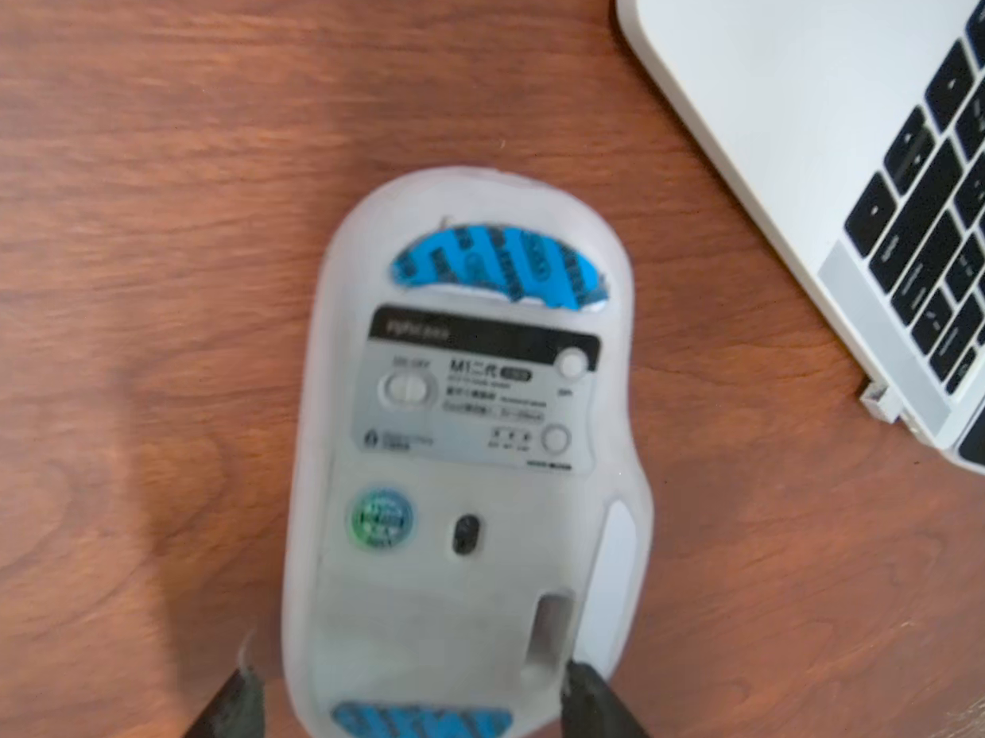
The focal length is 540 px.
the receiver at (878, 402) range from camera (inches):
7.3
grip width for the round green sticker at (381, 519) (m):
0.011
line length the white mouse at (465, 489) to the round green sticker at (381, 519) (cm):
1.5
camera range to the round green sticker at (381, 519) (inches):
3.7
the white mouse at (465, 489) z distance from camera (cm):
9.5
